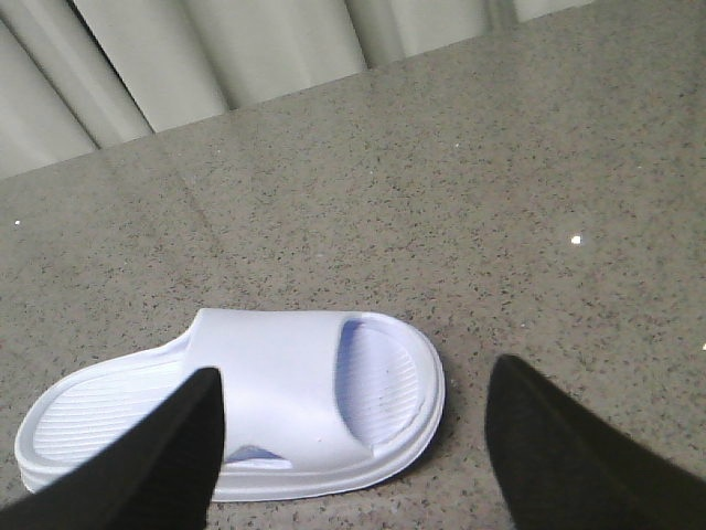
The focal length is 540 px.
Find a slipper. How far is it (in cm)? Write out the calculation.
Location: (334, 392)
Opposite edges: (228, 501), (232, 311)
Span in the image = √((232 − 228)² + (501 − 311)²) = 190 px
Actual span ≈ 9.4 cm
Distance from the camera = focal length × actual span ÷ span in the image = 540 × 9.4 ÷ 190 = 26.7 cm
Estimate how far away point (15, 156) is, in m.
0.666
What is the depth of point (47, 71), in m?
0.607
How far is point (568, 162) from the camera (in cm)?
38.3
